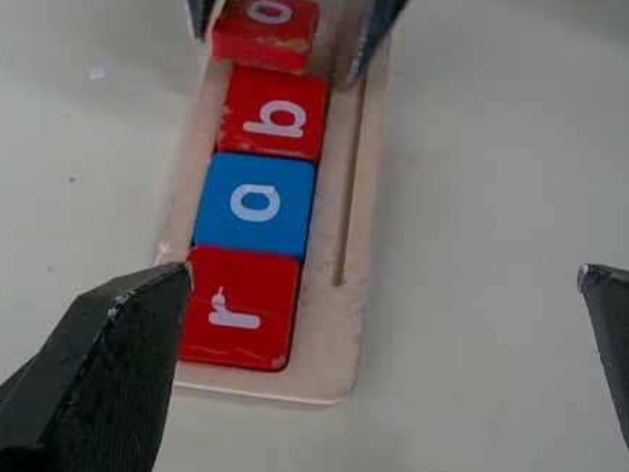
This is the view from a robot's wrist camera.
(1) Please give distance of the surface at (393,151) from the wooden tray @ (359,226). I need it in cm.
Solution: Close to 3.1 cm.
(2) Please give distance of the surface at (360,317) from the surface at (364,235). I need it in cm.
Solution: Close to 2.5 cm.
(3) Please give distance of the surface at (297,297) from the surface at (324,3). I need it in cm.
Solution: Close to 11.4 cm.
(4) Please give distance of the surface at (267,184) from the surface at (36,161). I need it in cm.
Solution: Close to 7.5 cm.
(5) Tell me the distance from the viewpoint to the wooden tray @ (359,226). I need it in cm.
Solution: 16.4 cm.
(6) does the camera sit more than 7.3 cm from the surface at (36,161)
Return a boolean.
Solution: True
(7) camera to the surface at (364,235) distance pls
I need it in cm.
Solution: That's 16.3 cm.
